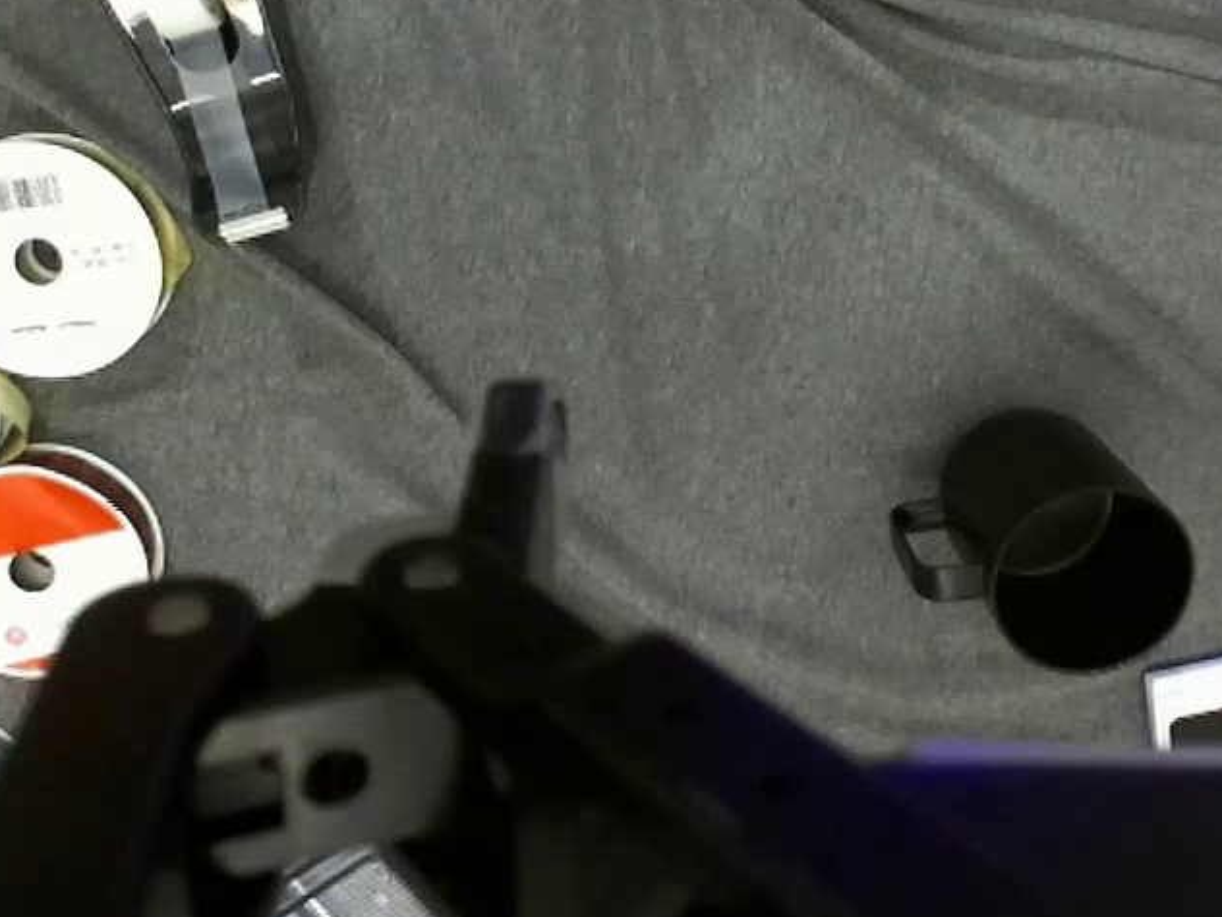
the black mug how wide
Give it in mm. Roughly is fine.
116 mm.
